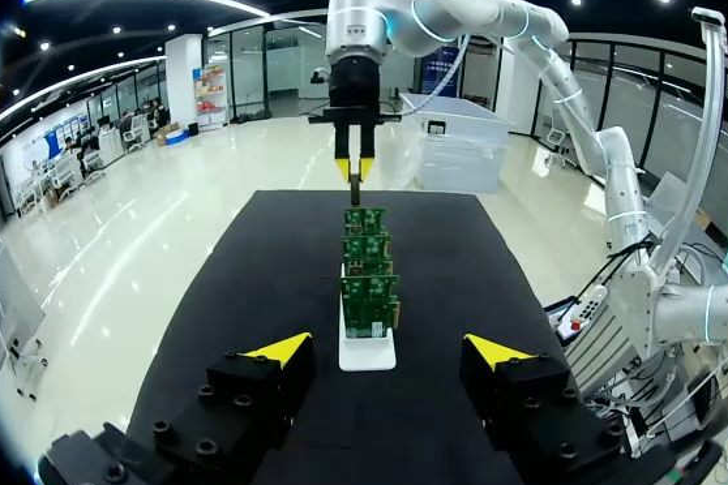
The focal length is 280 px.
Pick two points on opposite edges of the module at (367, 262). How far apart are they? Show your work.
True size ~ 18.9 cm
Edge pixels: (365, 209), (372, 337)
Size in pixels = sqrt((372 - 365)**2 + (337 - 209)**2) = 128 px
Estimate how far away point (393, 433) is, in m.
0.276
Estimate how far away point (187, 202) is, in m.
2.204
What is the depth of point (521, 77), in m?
4.380
